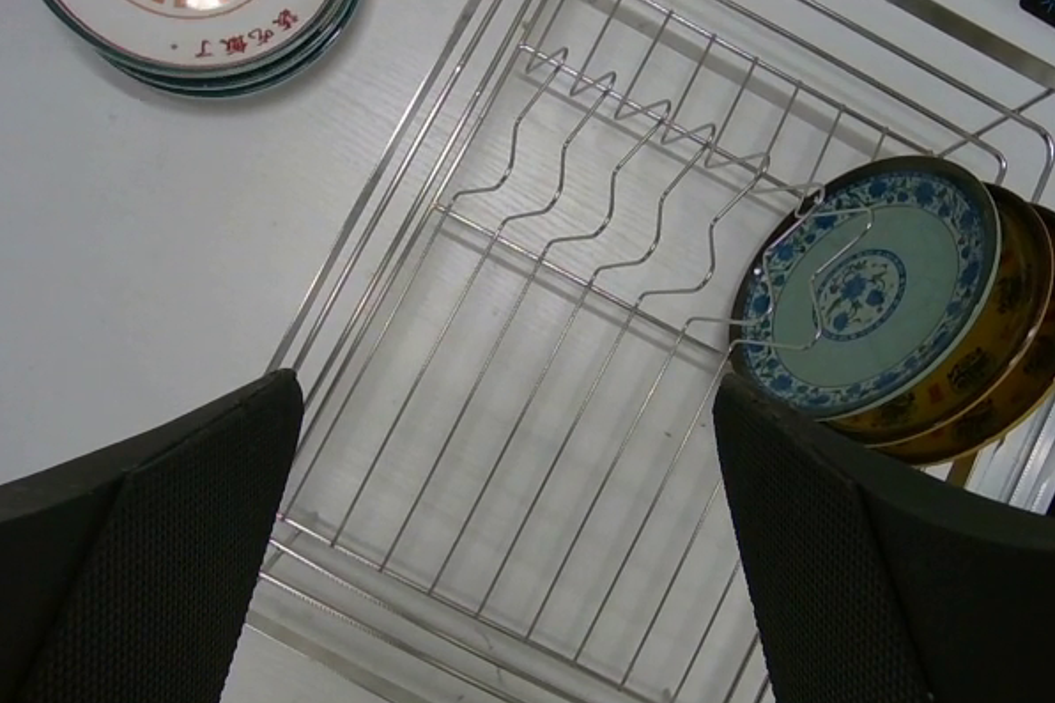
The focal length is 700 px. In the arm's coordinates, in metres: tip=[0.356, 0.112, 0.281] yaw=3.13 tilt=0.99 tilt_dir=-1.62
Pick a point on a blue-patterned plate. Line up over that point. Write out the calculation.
Blue-patterned plate: pixel (859, 296)
Spot straight below the gripper: (496, 383)
Gap right in the picture: about 0.186 m
Gap up in the picture: about 0.047 m
Picture right, in the arm's axes = (cos(yaw), sin(yaw)) = (cos(3.13), sin(3.13)) = (-1.000, 0.012)
Picture up, in the arm's axes = (-sin(yaw), cos(yaw)) = (-0.012, -1.000)
Move = gap right * picture right + gap up * picture up = 0.186 * (-1.000, 0.012) + 0.047 * (-0.012, -1.000) = (-0.187, -0.045) m
Goal = tip + move = (0.356, 0.112) + (-0.187, -0.045) = (0.169, 0.067) m
Distance to move = sqrt((-0.187)^2 + (-0.045)^2) = 0.192 m
Lined up before moving (within 0.02 m)? 0.192 >= 0.02, so no
